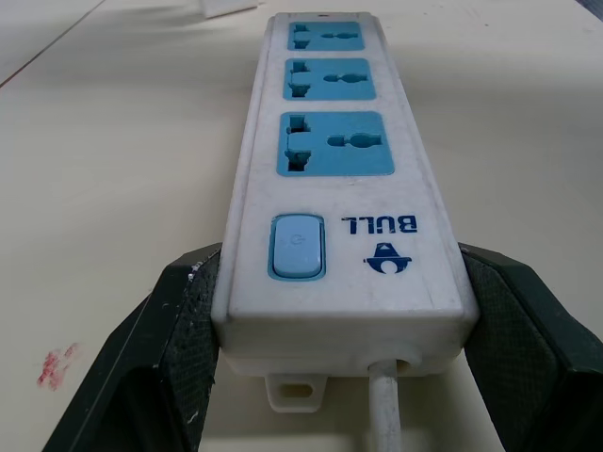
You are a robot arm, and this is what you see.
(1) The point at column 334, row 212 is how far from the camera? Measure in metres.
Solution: approximately 0.092 metres
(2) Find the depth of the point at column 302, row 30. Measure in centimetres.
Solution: approximately 17.3 centimetres
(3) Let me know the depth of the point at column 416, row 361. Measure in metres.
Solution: approximately 0.085 metres
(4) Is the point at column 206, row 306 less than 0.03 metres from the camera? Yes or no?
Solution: no
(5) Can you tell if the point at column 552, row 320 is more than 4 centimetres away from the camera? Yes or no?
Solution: yes
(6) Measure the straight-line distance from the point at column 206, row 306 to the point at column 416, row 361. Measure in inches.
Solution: approximately 1.9 inches
